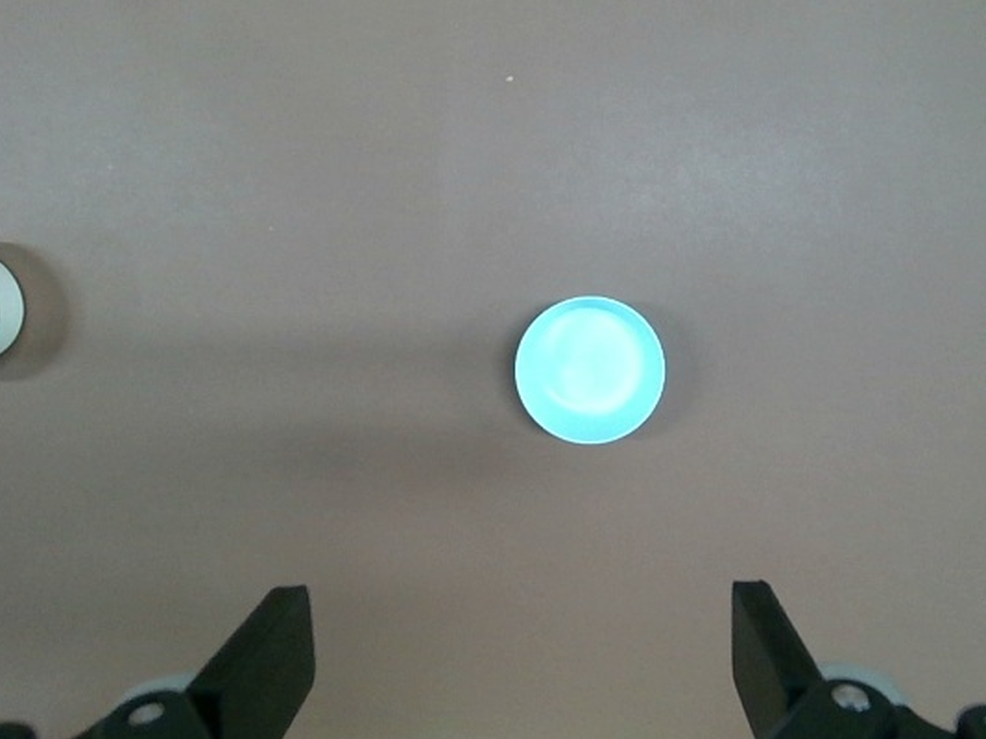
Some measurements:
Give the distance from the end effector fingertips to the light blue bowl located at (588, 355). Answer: 17.6 in.
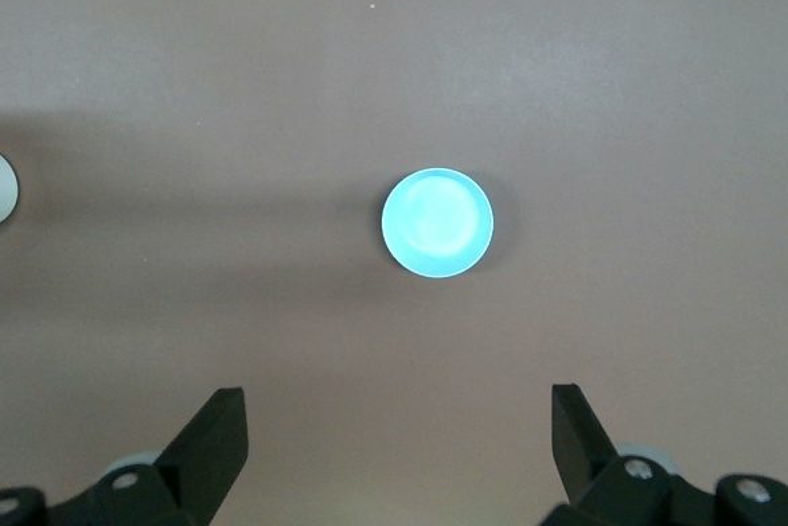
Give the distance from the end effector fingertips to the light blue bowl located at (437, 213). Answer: 17.1 in.
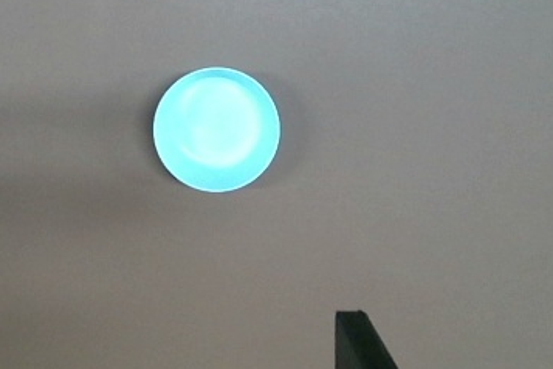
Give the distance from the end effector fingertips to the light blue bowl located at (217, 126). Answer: 17.5 in.
